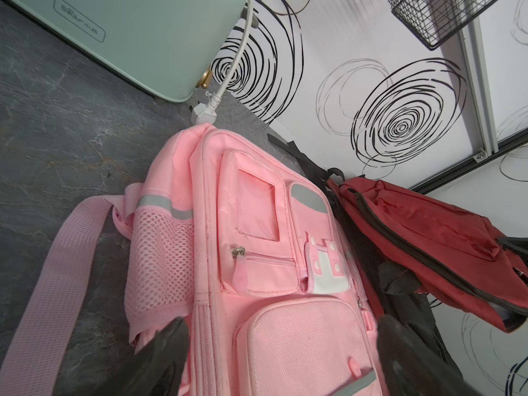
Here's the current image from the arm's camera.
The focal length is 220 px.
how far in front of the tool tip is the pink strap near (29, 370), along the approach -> 0.8 centimeters.
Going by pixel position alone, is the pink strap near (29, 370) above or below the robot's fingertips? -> Below.
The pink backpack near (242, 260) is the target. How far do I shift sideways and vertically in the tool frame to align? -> Left: 3.4 centimeters; down: 4.4 centimeters.
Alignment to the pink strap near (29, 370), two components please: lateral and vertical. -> Left: 14.3 centimeters; down: 4.8 centimeters.
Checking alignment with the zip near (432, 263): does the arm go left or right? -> Right.
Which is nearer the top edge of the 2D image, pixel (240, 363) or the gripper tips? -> The gripper tips.
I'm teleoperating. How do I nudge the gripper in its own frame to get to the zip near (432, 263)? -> Right: 24.5 centimeters; down: 16.0 centimeters; forward: 21.4 centimeters.
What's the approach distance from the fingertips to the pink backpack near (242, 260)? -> 8.9 centimeters.
